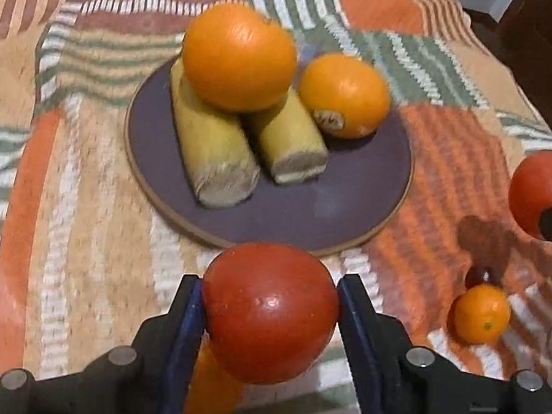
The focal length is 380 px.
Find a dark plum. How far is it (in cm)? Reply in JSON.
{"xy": [484, 276], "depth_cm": 19.9}
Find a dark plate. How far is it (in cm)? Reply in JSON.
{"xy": [335, 199], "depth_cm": 23.3}
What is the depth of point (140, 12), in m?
0.311
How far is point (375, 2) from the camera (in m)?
0.397
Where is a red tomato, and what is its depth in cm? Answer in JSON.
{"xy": [271, 311], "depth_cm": 9.8}
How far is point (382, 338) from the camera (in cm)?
8.4
